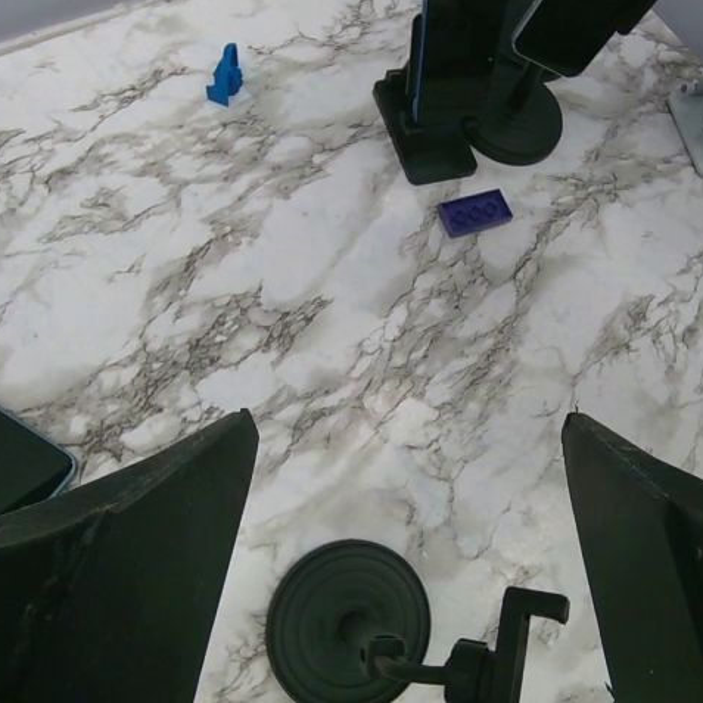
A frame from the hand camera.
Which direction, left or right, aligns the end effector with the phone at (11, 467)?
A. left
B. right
A.
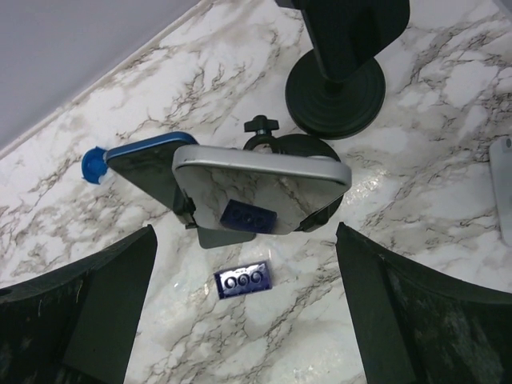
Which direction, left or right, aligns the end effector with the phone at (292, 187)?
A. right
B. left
A.
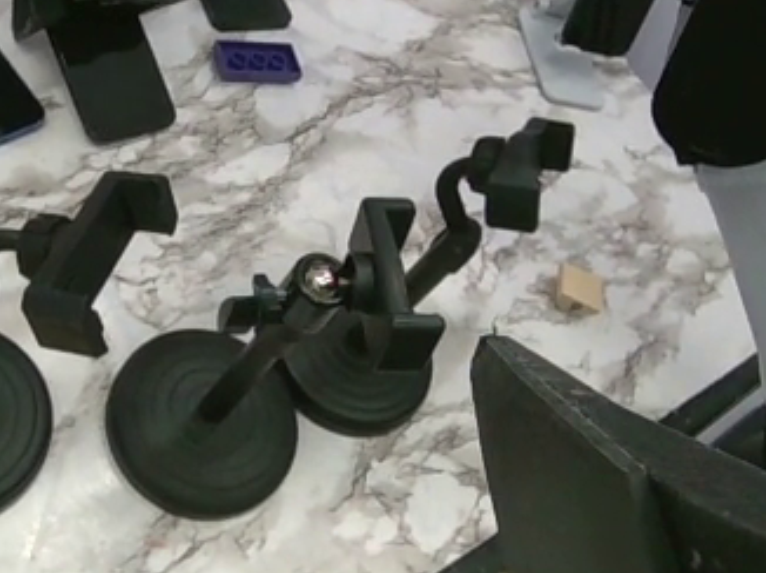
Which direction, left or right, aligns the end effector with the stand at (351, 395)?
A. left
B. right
B.
